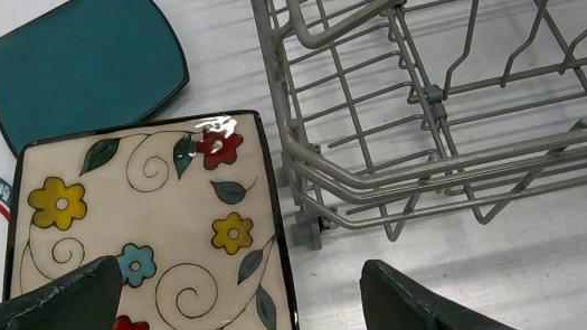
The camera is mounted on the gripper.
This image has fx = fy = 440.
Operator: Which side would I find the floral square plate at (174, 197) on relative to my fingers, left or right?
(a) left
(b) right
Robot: (a)
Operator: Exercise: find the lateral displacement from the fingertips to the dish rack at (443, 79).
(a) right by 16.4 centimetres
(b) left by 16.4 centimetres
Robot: (a)
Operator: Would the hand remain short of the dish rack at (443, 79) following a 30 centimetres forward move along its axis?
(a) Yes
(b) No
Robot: (b)
